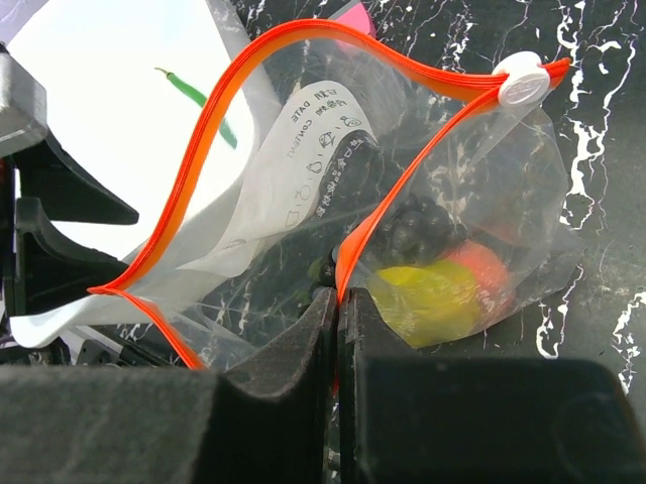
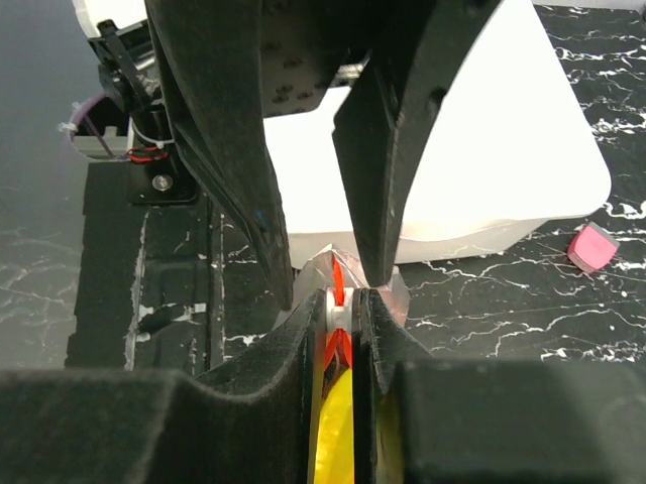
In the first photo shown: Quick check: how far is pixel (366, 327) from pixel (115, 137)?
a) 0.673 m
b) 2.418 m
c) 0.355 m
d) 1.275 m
a
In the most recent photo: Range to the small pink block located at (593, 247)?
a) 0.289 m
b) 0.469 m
b
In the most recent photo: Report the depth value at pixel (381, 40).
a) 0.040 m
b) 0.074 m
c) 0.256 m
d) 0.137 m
d
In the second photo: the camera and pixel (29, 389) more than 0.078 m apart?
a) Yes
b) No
b
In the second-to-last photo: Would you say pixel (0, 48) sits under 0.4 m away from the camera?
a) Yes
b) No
a
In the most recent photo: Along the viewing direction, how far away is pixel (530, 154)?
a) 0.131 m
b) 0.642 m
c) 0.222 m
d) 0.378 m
d
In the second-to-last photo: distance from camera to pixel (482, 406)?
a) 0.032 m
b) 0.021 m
a
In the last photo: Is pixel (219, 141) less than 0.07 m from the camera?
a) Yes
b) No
b
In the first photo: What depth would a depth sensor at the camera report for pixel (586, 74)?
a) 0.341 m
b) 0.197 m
a
